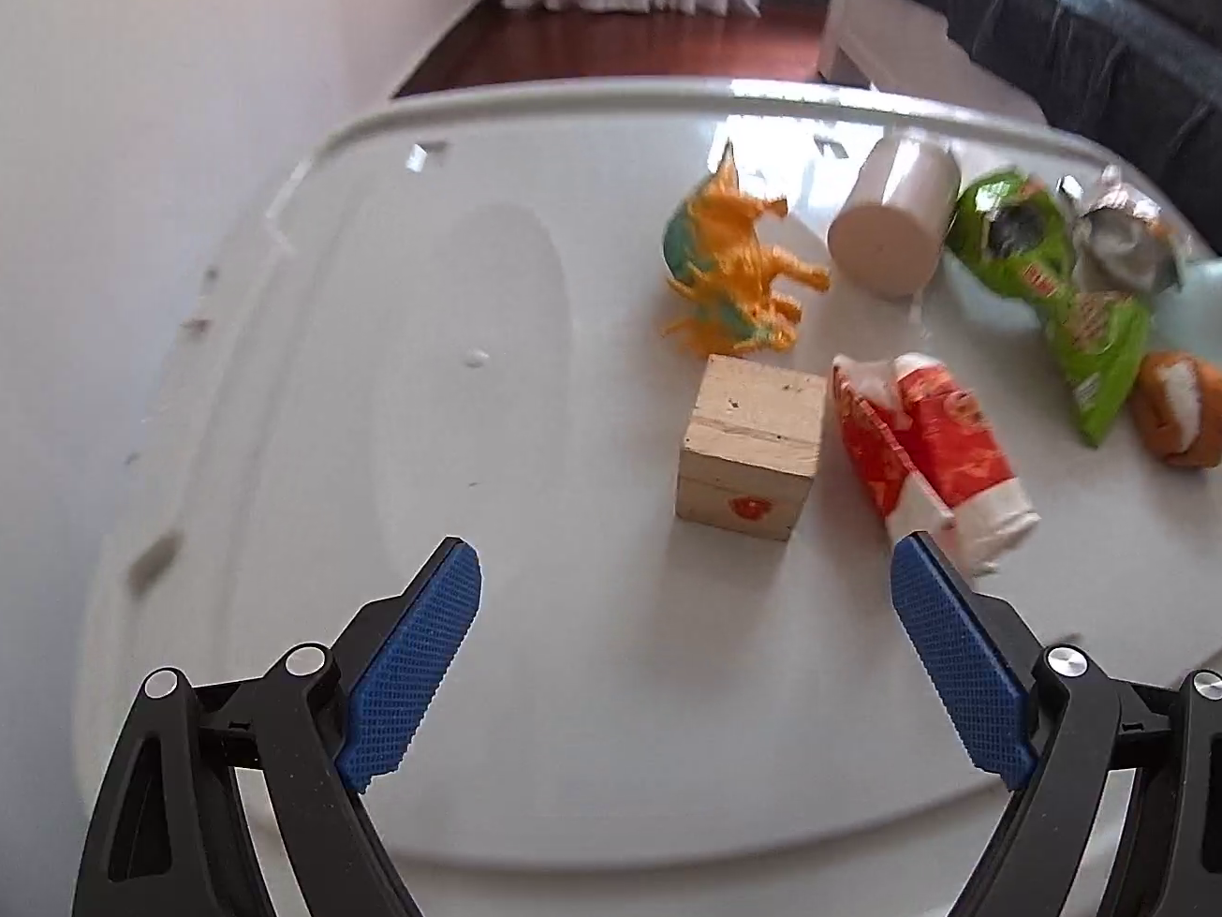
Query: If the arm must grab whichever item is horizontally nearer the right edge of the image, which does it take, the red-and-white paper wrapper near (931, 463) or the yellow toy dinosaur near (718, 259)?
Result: the red-and-white paper wrapper
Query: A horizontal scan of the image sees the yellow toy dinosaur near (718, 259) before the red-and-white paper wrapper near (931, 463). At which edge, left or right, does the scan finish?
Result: right
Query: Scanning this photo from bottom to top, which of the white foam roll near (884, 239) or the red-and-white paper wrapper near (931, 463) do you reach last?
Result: the white foam roll
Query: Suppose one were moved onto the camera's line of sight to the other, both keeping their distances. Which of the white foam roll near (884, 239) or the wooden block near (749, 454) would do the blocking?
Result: the wooden block
